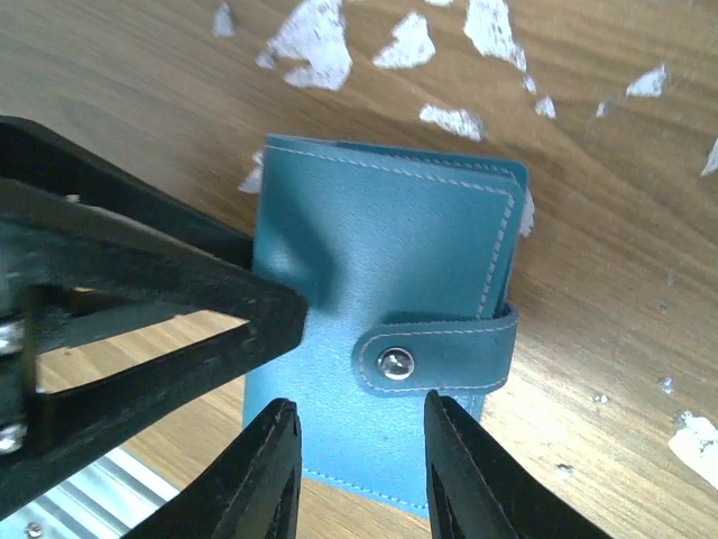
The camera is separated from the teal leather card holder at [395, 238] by 4.6 inches.
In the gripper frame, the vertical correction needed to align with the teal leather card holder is 1.1 inches up.
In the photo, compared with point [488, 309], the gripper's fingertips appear lower.
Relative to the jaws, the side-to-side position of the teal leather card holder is 0.3 inches right.
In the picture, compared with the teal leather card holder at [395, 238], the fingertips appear lower.
